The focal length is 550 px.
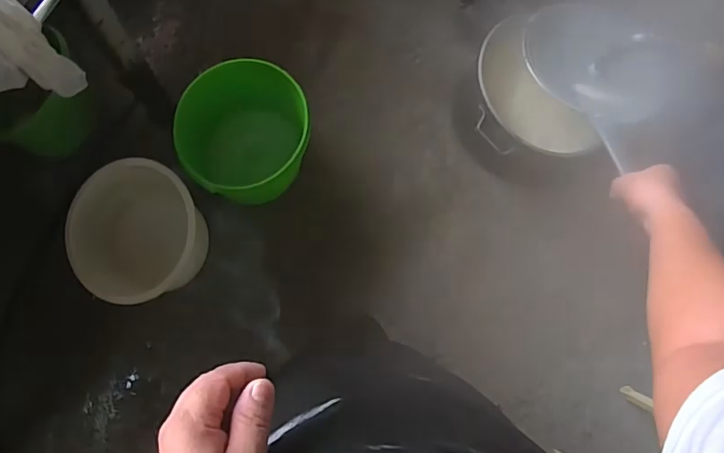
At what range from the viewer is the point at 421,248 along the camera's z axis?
1.389 metres

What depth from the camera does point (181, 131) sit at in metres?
1.103

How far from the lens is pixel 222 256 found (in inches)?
53.21

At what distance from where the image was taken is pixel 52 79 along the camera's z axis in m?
0.686

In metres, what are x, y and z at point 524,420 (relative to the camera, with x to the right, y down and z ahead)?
(0.427, 0.511, 1.349)

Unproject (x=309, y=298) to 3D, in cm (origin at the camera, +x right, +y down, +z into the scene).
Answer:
(-12.8, 17.3, 133.3)

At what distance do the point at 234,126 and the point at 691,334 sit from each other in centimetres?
99.0

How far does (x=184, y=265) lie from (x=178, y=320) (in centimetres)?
27.9

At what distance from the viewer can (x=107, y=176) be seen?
1033mm

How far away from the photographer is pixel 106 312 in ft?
4.209

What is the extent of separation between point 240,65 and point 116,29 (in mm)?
283

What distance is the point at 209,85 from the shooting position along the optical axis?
1.092 m

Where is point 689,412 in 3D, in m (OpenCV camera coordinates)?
(0.192, 0.106, 0.268)

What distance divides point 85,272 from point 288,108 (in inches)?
21.57

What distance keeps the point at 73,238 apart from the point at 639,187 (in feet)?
3.420

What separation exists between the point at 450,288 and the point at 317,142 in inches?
20.05

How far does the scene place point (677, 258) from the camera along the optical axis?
1.412ft

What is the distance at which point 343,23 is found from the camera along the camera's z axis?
1447mm
